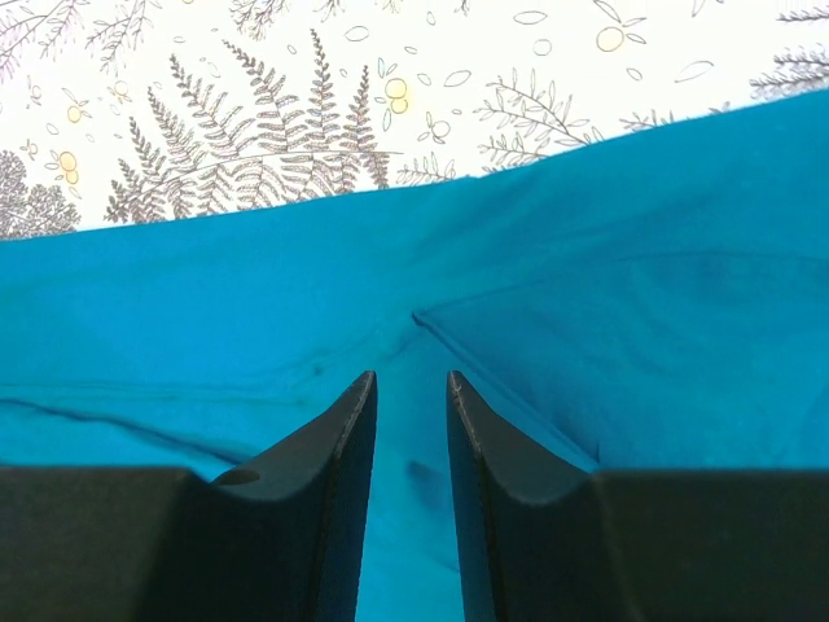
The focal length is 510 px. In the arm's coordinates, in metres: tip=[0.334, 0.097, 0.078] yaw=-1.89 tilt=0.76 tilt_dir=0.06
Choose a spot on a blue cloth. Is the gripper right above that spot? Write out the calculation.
Blue cloth: at (626, 290)
Spot straight below the gripper: (455, 344)
Gap right in the picture ≈ 0.060 m
Gap up in the picture ≈ 0.024 m
Picture right, in the arm's axes = (cos(yaw), sin(yaw)) = (cos(-1.89), sin(-1.89)) = (-0.314, -0.949)
Picture up, in the arm's axes = (-sin(yaw), cos(yaw)) = (0.949, -0.314)
Move = gap right × picture right + gap up × picture up = 0.060 × (-0.314, -0.949) + 0.024 × (0.949, -0.314) = (0.004, -0.064) m
Goal = tip + move = (0.334, 0.097) + (0.004, -0.064) = (0.338, 0.033) m
Distance to move = √(0.004² + (-0.064)²) = 0.064 m
Lined up (within 0.02 m)? 0.064 ≥ 0.02, so no
